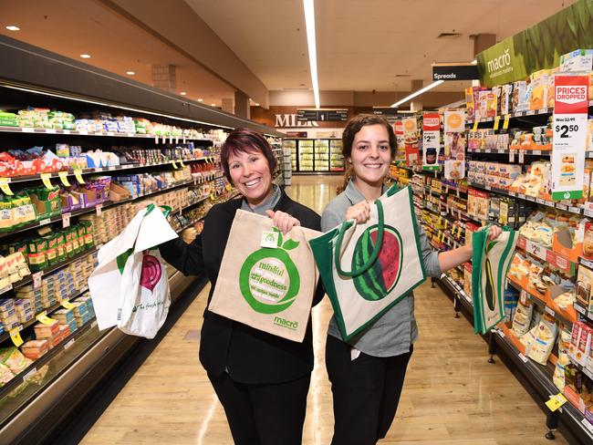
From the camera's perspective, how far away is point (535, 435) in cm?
266

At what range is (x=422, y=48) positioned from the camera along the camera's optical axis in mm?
11219

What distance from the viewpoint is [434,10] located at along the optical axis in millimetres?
7902

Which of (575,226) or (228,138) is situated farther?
(575,226)

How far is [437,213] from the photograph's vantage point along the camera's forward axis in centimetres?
556

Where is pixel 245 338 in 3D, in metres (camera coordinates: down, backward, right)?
(0.43, -1.55, -0.19)

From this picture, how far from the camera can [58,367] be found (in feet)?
9.57

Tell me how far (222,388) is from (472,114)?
3528 millimetres

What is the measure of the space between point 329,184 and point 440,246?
495 inches

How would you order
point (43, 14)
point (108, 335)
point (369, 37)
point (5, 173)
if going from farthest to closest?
point (369, 37), point (43, 14), point (108, 335), point (5, 173)

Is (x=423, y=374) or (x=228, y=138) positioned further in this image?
(x=423, y=374)

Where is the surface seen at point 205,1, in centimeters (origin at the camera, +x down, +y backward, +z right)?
(-379, -726, -155)

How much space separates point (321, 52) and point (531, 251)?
9870 mm

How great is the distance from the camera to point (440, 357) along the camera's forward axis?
3.65 metres

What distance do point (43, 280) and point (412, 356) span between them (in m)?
2.90

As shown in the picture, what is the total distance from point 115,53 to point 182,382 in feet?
27.5

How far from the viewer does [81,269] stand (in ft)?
10.7

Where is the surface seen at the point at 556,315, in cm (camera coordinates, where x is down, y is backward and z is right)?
(59, -268, 165)

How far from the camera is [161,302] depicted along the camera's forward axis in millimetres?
1799

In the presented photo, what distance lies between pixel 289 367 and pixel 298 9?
763 centimetres

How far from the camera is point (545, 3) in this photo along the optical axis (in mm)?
7719

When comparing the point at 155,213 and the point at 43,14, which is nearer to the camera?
the point at 155,213

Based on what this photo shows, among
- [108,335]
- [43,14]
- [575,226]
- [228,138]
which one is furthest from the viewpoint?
[43,14]
